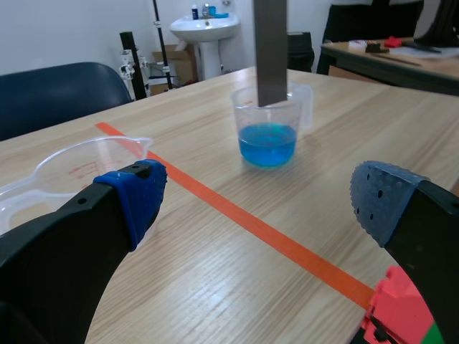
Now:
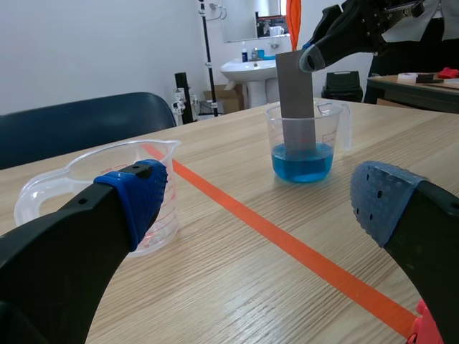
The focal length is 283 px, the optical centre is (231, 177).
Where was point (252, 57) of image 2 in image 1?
[203, 15]
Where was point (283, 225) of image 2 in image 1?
[256, 212]
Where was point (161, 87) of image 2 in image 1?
[106, 49]
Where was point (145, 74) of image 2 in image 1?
[84, 33]
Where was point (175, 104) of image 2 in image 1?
[123, 68]
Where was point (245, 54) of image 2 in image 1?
[195, 10]
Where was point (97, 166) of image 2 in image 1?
[63, 168]
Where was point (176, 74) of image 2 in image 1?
[121, 34]
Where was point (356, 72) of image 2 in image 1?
[308, 34]
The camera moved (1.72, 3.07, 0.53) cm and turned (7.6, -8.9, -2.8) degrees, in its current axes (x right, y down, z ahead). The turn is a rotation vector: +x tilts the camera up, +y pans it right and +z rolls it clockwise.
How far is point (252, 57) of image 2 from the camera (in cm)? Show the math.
Same point in image 1: (203, 15)
Lens distortion: small
Corrected for the turn = (203, 15) rotated by (-7.6, 8.9, 2.8) degrees = (254, 62)
Disparity in y = 62 - 57 = 5 px, too small to triangulate
Depth by eye ≈ 272.1 cm
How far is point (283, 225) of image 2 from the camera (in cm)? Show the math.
Same point in image 1: (256, 212)
Lens distortion: small
Corrected for the turn = (256, 212) rotated by (-7.6, 8.9, 2.8) degrees = (300, 255)
Disparity in y = 255 - 225 = 30 px
Pixels from centre = 255 - 177 = 78 px
Depth = (focal length × move down - pixels from centre × move ahead) / disparity = (283 × 3.07 - 78 × 0.53) / 30 = (868.81 - 41.34) / 30 = 827.47 / 30 = 27.6 cm
